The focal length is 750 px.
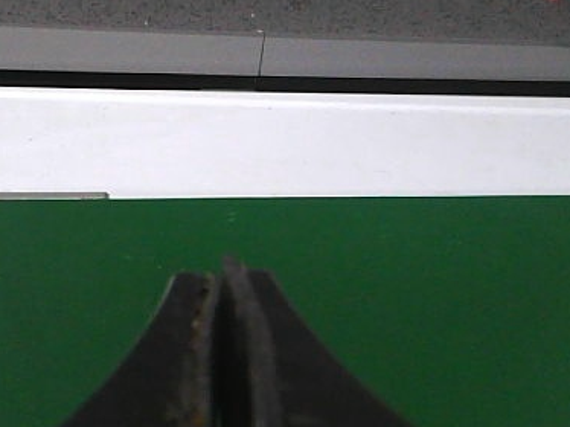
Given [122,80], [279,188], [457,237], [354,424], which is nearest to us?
[354,424]

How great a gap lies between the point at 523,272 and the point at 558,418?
8.0 cm

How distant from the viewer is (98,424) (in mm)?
73

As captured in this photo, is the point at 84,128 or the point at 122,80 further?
the point at 122,80

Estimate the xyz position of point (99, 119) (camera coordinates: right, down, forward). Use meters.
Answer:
(-0.137, -0.069, 0.543)

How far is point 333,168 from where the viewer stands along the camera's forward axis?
1.760 feet

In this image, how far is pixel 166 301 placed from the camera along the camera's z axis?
0.356 ft

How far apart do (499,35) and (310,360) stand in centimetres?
53.0

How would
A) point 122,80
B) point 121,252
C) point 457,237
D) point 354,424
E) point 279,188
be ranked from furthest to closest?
point 122,80 > point 279,188 > point 457,237 > point 121,252 > point 354,424

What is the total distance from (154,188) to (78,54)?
0.13 meters

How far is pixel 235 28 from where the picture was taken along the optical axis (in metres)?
0.54

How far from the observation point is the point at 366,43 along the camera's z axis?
1.883 ft

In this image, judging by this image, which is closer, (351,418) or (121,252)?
(351,418)

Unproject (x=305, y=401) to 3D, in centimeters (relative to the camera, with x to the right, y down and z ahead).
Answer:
(0.2, 1.9, 7.9)

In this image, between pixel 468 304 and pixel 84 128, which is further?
pixel 84 128

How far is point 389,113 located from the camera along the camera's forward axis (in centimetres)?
58.7

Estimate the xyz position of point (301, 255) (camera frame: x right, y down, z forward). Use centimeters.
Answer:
(0.8, 2.1, 38.6)

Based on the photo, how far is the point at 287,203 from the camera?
41.0 centimetres

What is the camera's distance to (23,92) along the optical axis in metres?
0.55

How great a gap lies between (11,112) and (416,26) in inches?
12.12

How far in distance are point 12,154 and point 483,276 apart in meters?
0.32

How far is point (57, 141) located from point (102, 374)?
23.4 cm

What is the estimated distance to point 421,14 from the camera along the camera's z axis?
1.799 feet
